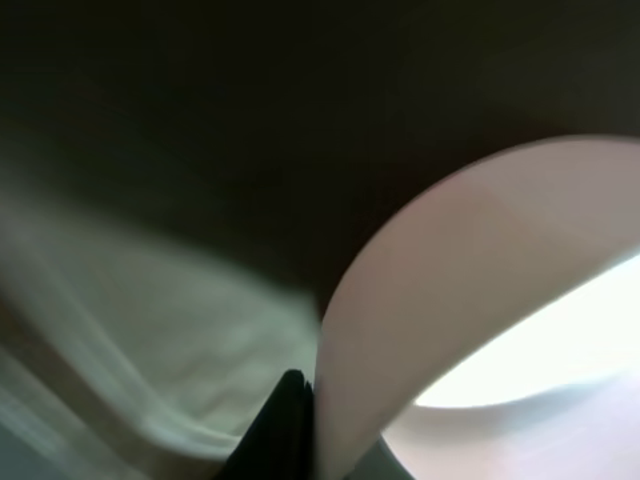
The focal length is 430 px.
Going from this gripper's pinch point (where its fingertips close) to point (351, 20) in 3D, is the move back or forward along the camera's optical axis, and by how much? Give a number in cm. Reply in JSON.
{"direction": "back", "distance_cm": 1.7}

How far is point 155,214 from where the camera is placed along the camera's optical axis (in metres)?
0.096

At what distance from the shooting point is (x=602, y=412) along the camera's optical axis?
0.136 metres

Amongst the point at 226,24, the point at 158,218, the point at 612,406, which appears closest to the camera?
the point at 226,24

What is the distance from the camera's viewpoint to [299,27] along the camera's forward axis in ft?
0.254

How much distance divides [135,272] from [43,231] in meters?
0.022

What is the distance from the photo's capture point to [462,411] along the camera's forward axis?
0.443ft

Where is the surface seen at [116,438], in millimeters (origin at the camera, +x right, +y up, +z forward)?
(-63, -61, 132)

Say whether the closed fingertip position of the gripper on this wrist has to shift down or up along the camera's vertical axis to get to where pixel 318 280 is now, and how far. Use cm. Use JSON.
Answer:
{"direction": "up", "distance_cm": 2.3}

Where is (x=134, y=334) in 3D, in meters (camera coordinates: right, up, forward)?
(-0.050, -0.025, 0.115)

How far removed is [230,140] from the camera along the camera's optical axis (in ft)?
0.289

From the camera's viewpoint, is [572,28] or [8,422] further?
[8,422]

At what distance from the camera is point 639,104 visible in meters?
0.092

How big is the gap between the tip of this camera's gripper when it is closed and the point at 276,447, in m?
0.034

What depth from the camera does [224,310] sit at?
114 mm

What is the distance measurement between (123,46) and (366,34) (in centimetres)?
4.4

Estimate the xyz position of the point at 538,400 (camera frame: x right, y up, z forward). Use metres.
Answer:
(0.069, -0.051, 0.137)

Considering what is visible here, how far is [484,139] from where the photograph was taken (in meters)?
0.093

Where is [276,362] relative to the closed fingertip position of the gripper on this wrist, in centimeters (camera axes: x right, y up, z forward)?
(-1.1, -0.2, 3.1)

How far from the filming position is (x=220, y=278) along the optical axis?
108 millimetres

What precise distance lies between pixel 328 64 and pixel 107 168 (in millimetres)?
50

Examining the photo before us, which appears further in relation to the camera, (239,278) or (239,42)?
(239,278)

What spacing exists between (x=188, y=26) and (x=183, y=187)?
32mm

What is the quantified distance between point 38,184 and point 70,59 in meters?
0.028

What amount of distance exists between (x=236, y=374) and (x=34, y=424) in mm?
55

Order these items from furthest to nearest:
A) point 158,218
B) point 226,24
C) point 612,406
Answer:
point 612,406
point 158,218
point 226,24

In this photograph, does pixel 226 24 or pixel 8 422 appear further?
pixel 8 422
